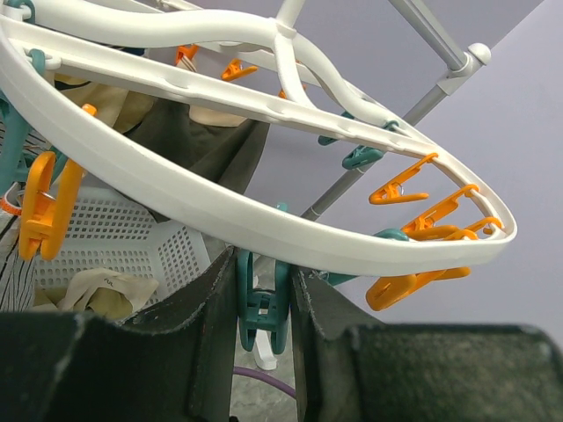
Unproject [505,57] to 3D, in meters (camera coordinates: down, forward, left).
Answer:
(-0.329, 0.718, -0.475)

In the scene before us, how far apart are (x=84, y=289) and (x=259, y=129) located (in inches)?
12.93

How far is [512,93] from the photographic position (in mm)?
706

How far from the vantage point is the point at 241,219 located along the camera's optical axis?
0.332 feet

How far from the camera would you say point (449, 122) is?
79.1 cm

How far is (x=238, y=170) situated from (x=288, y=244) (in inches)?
15.58

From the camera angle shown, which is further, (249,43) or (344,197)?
(344,197)

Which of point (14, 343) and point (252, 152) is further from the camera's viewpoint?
point (252, 152)

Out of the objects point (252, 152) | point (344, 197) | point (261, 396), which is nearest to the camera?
point (252, 152)

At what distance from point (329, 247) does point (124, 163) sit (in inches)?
2.62

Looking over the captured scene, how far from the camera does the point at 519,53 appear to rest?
701 mm

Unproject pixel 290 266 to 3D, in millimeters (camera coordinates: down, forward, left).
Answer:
(18, 119, -4)

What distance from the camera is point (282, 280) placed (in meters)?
0.120

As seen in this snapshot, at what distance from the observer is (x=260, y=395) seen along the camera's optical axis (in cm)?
59.7

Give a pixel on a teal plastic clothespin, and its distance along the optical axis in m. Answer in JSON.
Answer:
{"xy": [262, 308], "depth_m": 0.131}

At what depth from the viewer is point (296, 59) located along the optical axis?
0.918ft

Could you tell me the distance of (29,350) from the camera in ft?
0.105

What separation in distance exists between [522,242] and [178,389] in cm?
80.1
